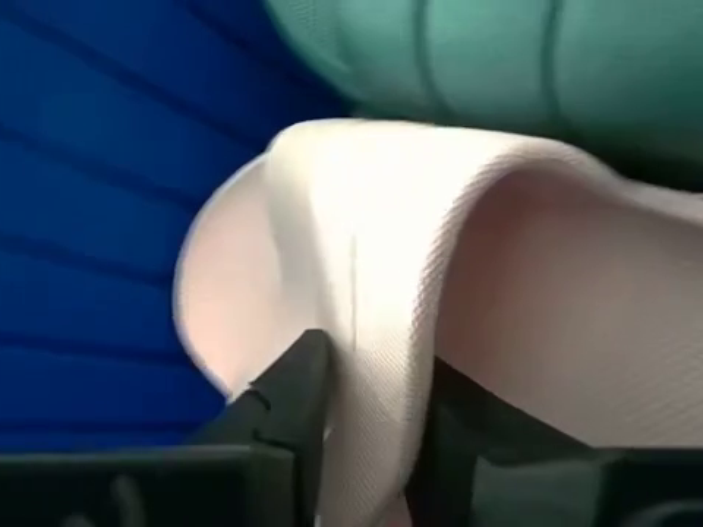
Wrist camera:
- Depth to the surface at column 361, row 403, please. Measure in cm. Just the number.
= 8.4
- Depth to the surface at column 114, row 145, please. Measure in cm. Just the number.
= 15.0
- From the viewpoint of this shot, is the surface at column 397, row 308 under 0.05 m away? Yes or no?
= No.
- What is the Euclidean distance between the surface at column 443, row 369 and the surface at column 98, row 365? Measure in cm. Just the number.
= 13.9
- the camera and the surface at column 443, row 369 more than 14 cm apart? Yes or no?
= No.
